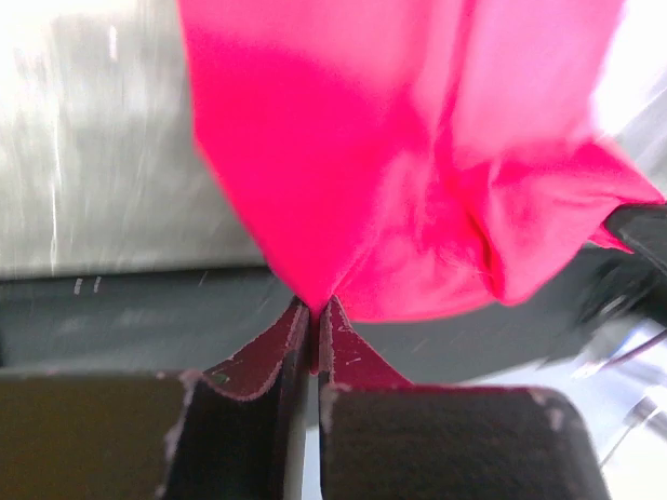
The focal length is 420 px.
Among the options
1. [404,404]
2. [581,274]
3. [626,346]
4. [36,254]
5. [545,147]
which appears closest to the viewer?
[404,404]

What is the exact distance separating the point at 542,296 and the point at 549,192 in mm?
145

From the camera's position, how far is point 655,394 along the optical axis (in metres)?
0.63

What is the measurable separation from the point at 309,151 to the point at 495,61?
104mm

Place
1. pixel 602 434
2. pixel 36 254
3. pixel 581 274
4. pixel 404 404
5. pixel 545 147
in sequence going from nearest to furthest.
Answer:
pixel 404 404
pixel 36 254
pixel 545 147
pixel 581 274
pixel 602 434

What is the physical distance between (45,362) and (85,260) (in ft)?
0.16

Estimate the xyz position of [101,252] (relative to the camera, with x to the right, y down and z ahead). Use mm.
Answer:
(-88, 1, 160)

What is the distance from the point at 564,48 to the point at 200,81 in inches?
7.39

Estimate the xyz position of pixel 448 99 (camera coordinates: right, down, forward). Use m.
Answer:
(0.054, -0.070, 0.198)

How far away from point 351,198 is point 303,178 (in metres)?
0.02

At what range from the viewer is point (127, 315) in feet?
0.58

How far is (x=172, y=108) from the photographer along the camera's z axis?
5.82 inches

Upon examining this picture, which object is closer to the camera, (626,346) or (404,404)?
(404,404)

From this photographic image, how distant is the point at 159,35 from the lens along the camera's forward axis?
0.14 meters

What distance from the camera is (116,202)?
154 mm

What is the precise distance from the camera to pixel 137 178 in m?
0.15

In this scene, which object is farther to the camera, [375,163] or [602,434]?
[602,434]

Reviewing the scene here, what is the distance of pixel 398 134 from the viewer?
19.1cm

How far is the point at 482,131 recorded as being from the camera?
21.4cm

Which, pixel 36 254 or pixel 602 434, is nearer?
pixel 36 254

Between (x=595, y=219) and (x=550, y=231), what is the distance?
2.3 centimetres

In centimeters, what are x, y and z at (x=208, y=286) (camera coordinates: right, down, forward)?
(-5.6, 1.6, 18.8)

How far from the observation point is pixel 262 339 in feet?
0.32
